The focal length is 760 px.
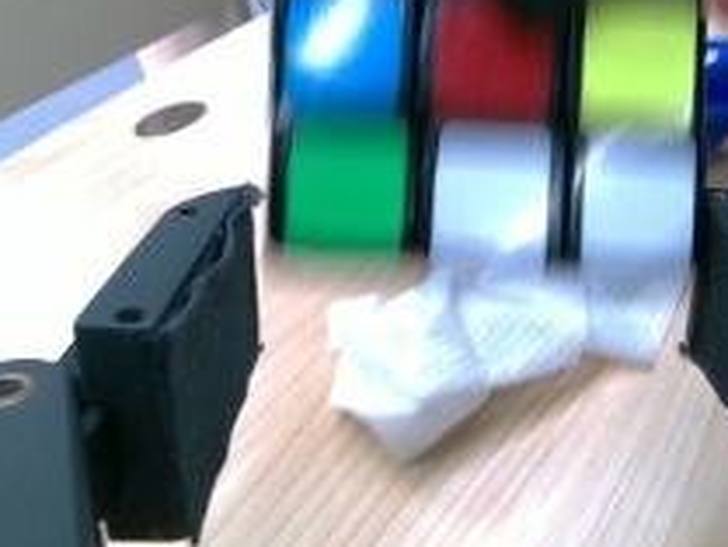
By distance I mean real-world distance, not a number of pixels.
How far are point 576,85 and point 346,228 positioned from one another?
40 mm

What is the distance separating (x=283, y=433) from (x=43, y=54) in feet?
5.191

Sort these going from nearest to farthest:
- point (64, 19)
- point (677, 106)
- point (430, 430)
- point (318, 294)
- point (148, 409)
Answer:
point (148, 409) < point (677, 106) < point (430, 430) < point (318, 294) < point (64, 19)

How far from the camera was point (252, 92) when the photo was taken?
0.491 meters

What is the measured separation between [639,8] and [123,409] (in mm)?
85

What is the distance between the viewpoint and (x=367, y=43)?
110mm

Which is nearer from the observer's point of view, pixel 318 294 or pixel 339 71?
pixel 339 71

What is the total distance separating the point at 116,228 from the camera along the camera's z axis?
15.25 inches

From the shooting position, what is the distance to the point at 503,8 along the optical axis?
0.335 feet

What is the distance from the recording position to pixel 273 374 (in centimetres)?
27.3

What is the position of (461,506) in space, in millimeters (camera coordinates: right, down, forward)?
(27, 64, 211)

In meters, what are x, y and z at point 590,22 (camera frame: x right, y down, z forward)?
(0.033, -0.036, 0.105)

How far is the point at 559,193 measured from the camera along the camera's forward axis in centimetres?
11.0

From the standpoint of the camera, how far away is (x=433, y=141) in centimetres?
11.2

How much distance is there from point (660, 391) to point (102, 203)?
0.306m

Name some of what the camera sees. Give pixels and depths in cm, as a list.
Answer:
- crumpled white tissue (447,350): 22.7 cm

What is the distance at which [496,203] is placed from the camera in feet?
0.363

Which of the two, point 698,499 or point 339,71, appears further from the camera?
point 698,499
